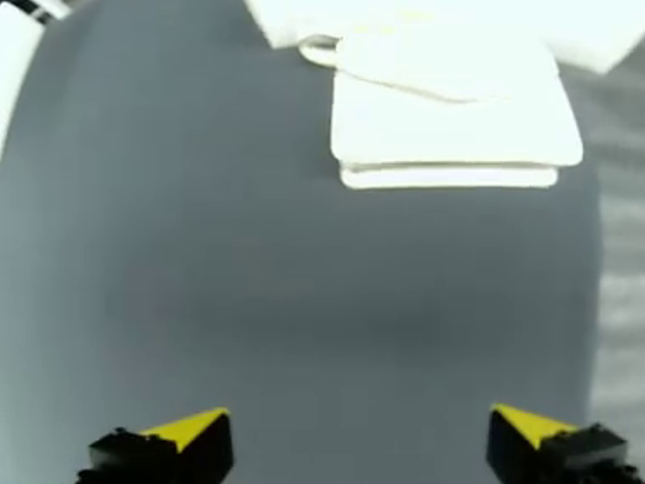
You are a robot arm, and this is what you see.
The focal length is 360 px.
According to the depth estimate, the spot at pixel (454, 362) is 0.276 m from the camera.
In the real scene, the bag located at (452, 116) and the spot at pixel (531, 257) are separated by 0.142 m, point to point.
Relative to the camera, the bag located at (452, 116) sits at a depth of 0.243 m.
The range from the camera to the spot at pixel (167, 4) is 0.407 m.
